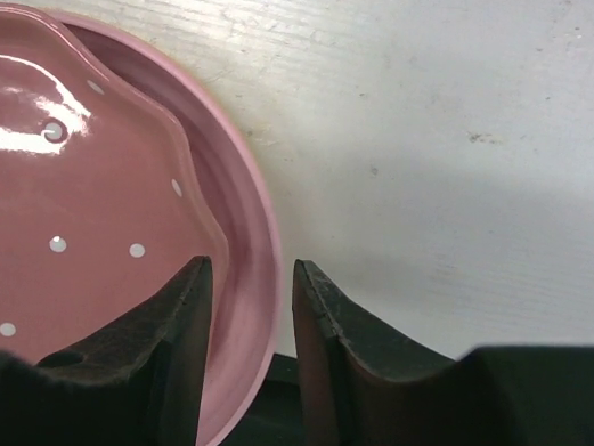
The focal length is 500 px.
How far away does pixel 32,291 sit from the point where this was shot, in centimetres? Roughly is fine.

19 centimetres from the camera.

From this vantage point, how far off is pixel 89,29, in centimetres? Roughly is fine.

Pixel 89,29 sits about 17 centimetres away.

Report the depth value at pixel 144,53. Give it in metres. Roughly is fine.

It's about 0.17 metres away.

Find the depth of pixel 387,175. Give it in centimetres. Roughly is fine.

22 centimetres from the camera.

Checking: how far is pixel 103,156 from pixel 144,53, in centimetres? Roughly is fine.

Around 4 centimetres.

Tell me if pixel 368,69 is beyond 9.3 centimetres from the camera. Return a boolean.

true

